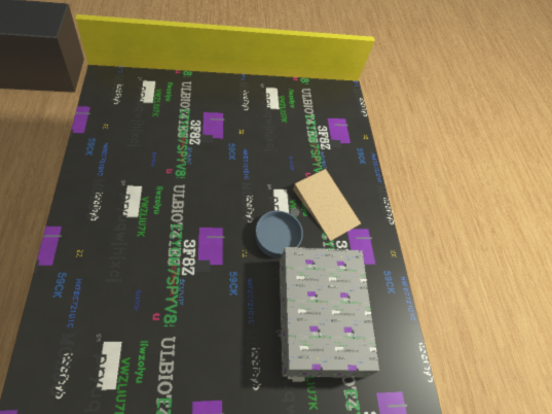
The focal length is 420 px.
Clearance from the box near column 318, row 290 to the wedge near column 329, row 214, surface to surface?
Approximately 5.9 centimetres.
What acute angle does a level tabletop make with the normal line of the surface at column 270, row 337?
Approximately 90 deg.
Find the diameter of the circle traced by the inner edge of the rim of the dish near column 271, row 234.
Approximately 11.0 centimetres.
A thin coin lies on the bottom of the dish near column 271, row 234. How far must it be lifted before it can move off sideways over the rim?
Approximately 2.3 centimetres.
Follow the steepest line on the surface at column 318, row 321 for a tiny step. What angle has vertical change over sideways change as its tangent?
Approximately 0 deg.
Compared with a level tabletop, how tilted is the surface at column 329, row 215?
Approximately 10 deg.
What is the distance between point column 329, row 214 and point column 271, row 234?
Approximately 16.2 centimetres.
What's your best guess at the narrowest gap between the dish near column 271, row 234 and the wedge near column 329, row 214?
Approximately 5.5 centimetres.
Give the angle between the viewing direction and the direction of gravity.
Approximately 31 deg.
